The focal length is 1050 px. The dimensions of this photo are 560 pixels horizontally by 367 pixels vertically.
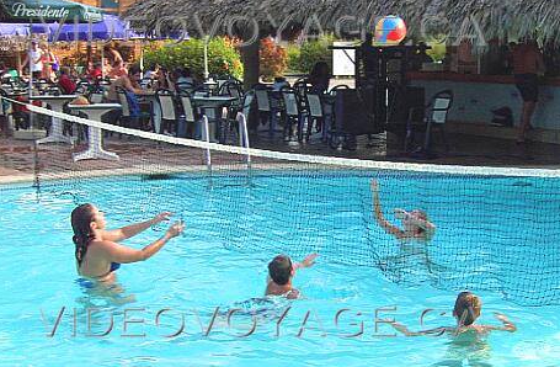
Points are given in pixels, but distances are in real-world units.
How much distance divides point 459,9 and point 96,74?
16.0 metres

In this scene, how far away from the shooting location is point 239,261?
10.9 metres

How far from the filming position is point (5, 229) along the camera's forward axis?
12.3 m

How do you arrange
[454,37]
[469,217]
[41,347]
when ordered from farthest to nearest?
[454,37]
[469,217]
[41,347]

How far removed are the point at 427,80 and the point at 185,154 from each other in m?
6.87

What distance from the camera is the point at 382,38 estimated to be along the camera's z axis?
1542 cm

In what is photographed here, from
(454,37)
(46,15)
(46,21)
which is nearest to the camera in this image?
(454,37)

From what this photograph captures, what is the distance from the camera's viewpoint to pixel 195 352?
811cm

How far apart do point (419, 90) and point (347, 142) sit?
1564 mm

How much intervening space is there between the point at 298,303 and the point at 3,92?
12274mm

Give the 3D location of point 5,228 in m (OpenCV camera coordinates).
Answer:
(-3.20, 0.52, 12.37)

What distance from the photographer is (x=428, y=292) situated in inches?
381

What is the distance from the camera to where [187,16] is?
19083mm

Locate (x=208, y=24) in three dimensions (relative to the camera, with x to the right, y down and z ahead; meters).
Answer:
(-1.26, -2.82, 18.68)

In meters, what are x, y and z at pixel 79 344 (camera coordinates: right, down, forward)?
(-1.57, 1.26, 8.29)

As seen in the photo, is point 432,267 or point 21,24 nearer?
point 432,267

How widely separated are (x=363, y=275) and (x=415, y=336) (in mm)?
1838

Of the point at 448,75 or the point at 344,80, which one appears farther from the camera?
the point at 344,80

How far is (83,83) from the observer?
828 inches

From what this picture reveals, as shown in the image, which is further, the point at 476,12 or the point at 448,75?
the point at 448,75

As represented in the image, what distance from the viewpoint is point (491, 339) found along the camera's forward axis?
27.2 ft

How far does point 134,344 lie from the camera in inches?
327

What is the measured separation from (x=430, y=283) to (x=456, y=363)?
2125 millimetres
